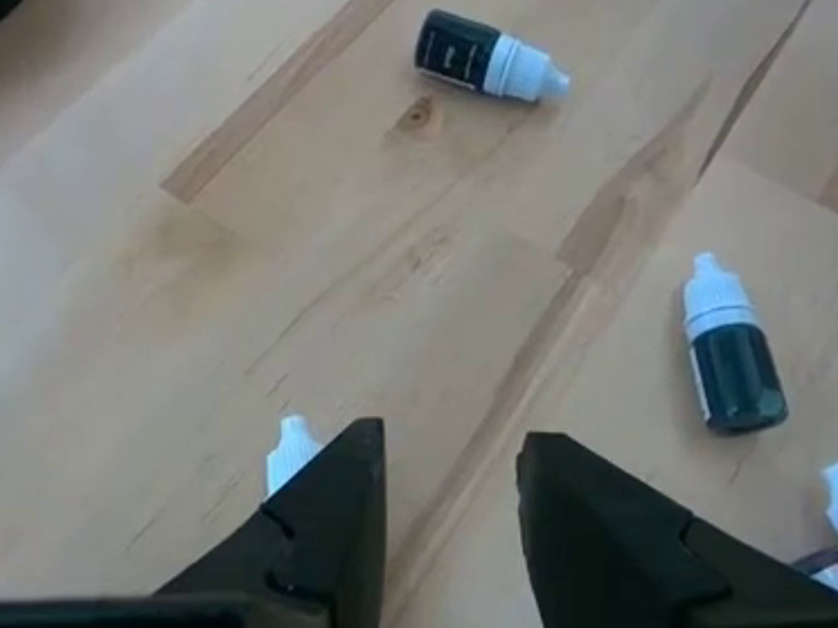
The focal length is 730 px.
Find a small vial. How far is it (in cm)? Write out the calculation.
Position in the image: (474, 57)
Edges: (420, 38), (568, 87)
Span in the image = √((568 − 420)² + (87 − 38)²) = 156 px
True span ≈ 4.8 cm
Distance = focal length × true span / span in the image = 730 × 4.8 / 156 = 22.5 cm
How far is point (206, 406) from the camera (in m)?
0.19
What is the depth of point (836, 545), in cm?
17.5
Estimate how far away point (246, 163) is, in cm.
22.3
